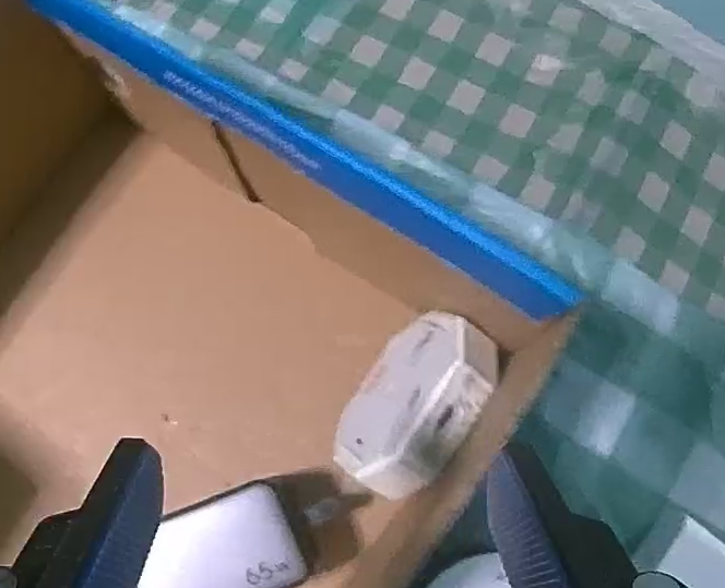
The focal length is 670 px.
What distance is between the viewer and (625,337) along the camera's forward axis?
274 millimetres

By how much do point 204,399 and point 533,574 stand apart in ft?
0.66

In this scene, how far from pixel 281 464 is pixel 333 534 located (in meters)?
0.04

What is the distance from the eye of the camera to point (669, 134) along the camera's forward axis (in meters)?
0.64

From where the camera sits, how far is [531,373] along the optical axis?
0.18 meters

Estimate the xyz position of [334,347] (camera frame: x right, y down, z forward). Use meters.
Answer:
(-0.011, 0.022, 0.276)

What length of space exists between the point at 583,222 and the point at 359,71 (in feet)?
0.94

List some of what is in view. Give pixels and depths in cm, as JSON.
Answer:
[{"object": "charger", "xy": [221, 570], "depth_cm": 22.0}, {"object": "box", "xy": [352, 171], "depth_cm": 17.9}, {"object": "adapter", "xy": [417, 419], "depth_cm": 21.8}]

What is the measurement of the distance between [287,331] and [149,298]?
63 mm

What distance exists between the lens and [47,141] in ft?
0.91

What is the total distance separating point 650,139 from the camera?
0.64 m

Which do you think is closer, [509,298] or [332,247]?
[509,298]

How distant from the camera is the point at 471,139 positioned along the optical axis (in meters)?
0.67

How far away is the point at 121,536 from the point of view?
91 mm

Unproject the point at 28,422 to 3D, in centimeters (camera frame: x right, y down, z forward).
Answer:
(-14.8, 5.8, 27.0)

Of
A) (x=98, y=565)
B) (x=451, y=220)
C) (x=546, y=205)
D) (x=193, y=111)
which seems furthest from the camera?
(x=546, y=205)

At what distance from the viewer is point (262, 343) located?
27.8 centimetres

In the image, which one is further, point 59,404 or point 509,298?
point 59,404
